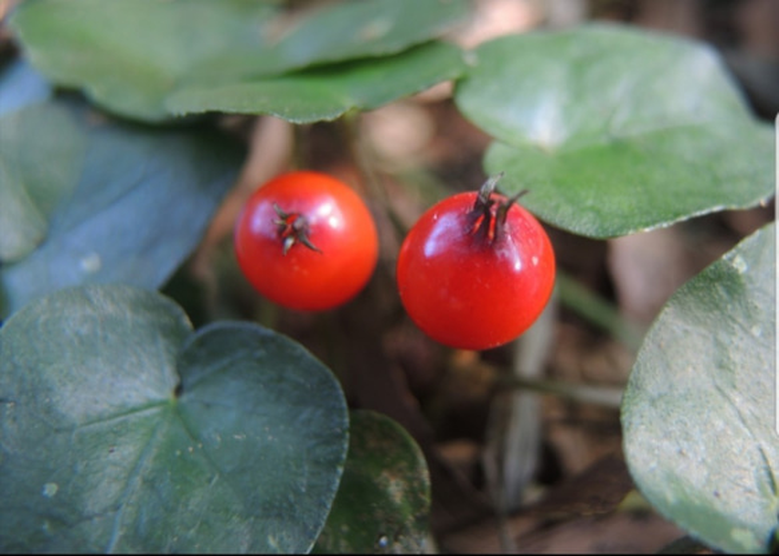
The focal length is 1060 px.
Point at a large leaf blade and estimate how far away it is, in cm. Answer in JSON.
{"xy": [616, 127], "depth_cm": 8.0}
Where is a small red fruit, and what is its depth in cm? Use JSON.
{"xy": [476, 270], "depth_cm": 6.2}
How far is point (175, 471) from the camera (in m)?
0.066
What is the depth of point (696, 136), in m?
0.079
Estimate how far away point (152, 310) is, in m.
0.071
